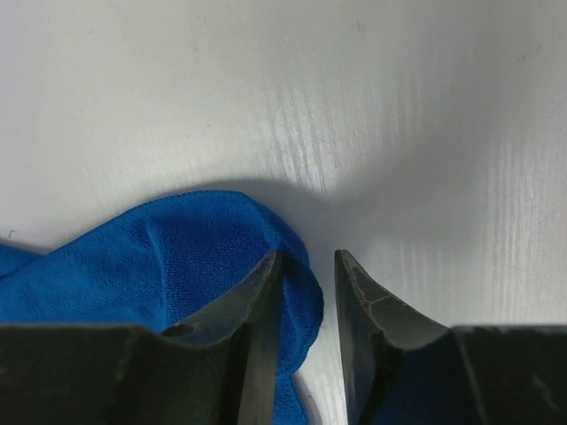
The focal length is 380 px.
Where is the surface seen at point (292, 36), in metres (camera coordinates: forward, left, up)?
(0.141, -0.004, 0.065)

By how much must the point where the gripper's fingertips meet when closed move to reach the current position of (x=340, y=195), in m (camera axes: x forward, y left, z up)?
(0.008, -0.014, 0.024)

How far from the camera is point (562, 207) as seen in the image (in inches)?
4.96

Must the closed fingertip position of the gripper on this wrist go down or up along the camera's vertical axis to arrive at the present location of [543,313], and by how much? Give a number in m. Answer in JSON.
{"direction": "down", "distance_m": 0.023}

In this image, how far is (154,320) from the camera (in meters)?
0.215

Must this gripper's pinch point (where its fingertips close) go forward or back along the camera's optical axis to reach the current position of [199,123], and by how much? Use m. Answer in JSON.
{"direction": "forward", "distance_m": 0.022}

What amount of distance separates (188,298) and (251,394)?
123 mm

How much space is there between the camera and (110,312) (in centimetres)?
22.2

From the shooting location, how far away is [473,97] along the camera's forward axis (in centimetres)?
12.5

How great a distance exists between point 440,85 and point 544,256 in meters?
0.074

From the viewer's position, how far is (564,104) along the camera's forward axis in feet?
0.378

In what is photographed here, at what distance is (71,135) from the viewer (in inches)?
8.01

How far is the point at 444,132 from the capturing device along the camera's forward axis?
0.133 metres

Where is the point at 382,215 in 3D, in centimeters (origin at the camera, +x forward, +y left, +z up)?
(15.3, -4.0, -0.1)

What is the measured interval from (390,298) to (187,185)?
122mm

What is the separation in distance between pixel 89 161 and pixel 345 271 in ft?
0.512

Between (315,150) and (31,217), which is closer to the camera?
(315,150)

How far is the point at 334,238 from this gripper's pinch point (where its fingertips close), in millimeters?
22

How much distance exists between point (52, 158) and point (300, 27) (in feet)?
0.513

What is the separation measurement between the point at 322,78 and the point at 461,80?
4.9cm

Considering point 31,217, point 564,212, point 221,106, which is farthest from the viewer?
point 31,217

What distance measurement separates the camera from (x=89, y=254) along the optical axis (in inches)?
8.38

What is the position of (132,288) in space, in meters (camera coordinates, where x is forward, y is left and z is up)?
(0.208, 0.079, -0.040)

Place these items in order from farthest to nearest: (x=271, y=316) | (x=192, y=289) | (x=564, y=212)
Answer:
(x=192, y=289) > (x=564, y=212) > (x=271, y=316)

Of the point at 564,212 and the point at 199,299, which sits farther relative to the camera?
the point at 199,299

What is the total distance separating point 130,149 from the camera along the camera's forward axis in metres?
0.192
